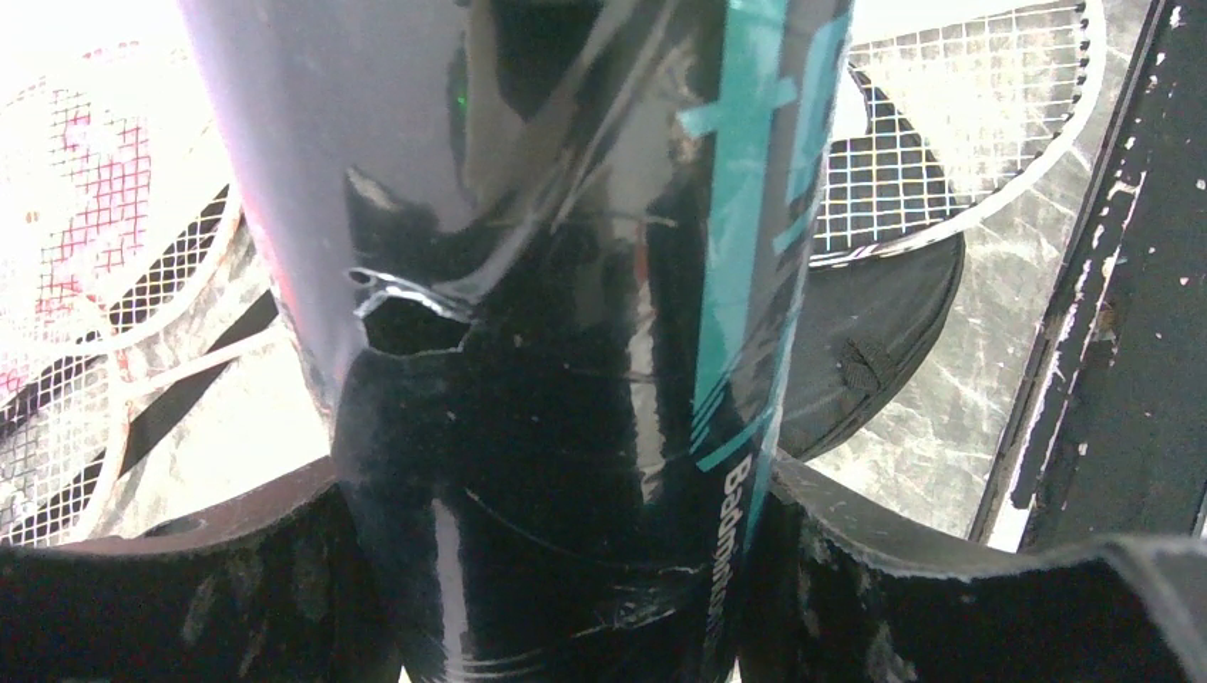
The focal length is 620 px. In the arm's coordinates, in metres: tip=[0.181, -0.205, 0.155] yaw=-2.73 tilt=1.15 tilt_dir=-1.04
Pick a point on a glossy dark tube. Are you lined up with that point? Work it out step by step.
Glossy dark tube: at (530, 174)
Going straight down, the gripper lands at: (576, 417)
Gap right in the image ≈ 0.025 m (measured parallel to the ground, though from here the point appears left of the landing spot)
Gap up in the image ≈ 0.008 m
Image right, in the arm's axes = (cos(yaw), sin(yaw)) = (cos(-2.73), sin(-2.73)) = (-0.916, -0.400)
Image up, in the arm's axes = (-sin(yaw), cos(yaw)) = (0.400, -0.916)
Move = gap right * image right + gap up * image up = 0.025 * (-0.916, -0.400) + 0.008 * (0.400, -0.916) = (-0.020, -0.017) m
Target = tip + move = (0.181, -0.205) + (-0.020, -0.017) = (0.161, -0.222) m
Distance to move = sqrt((-0.020)^2 + (-0.017)^2) = 0.026 m
Lined up (within 0.02 m)? 0.026 >= 0.02, so no
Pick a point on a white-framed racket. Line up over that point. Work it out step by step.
White-framed racket: at (965, 93)
Going straight down, the gripper lands at: (576, 417)
Gap right in the image ≈ 0.141 m
Gap up in the image ≈ 0.161 m
Image right, in the arm's axes = (cos(yaw), sin(yaw)) = (cos(-2.73), sin(-2.73)) = (-0.916, -0.400)
Image up, in the arm's axes = (-sin(yaw), cos(yaw)) = (0.400, -0.916)
Move = gap right * image right + gap up * image up = 0.141 * (-0.916, -0.400) + 0.161 * (0.400, -0.916) = (-0.065, -0.204) m
Target = tip + move = (0.181, -0.205) + (-0.065, -0.204) = (0.116, -0.409) m
Distance to move = sqrt((-0.065)^2 + (-0.204)^2) = 0.214 m
Already lined up (within 0.02 m)? 0.214 >= 0.02, so no
